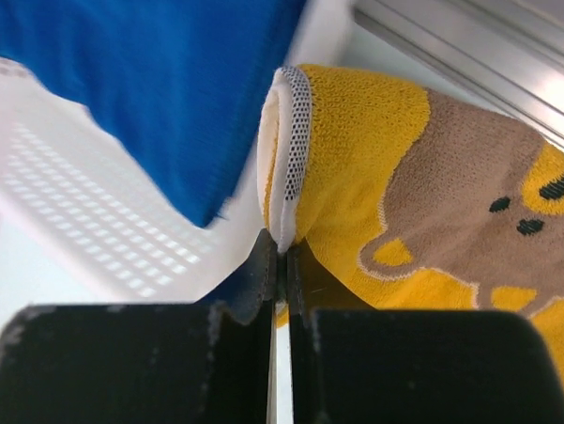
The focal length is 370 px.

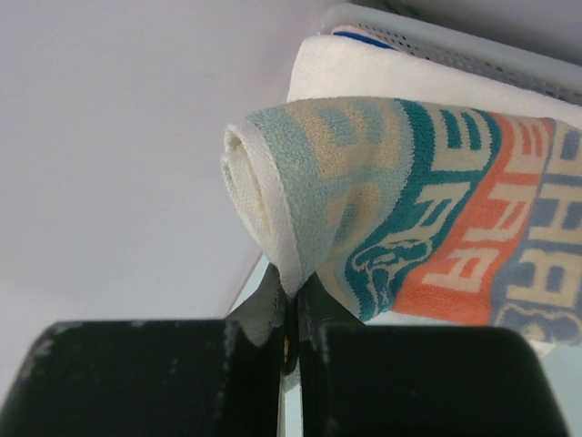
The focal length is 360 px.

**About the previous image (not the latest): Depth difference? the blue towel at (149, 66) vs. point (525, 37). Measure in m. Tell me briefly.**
0.034 m behind.

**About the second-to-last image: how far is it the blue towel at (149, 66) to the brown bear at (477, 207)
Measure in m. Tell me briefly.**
Approximately 0.197 m.

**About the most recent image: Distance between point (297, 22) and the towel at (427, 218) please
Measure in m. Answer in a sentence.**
I'd say 0.302 m.

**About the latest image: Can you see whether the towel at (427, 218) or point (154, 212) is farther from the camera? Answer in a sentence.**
Point (154, 212) is further.

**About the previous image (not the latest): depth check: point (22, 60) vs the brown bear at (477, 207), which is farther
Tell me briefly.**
Looks like point (22, 60).

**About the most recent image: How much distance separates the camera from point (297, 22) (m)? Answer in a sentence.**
Point (297, 22) sits about 0.372 m away.

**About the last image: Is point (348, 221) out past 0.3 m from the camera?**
no

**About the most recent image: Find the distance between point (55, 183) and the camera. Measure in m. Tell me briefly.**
0.345 m, roughly.

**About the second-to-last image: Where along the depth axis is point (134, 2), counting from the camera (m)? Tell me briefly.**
About 0.205 m from the camera.

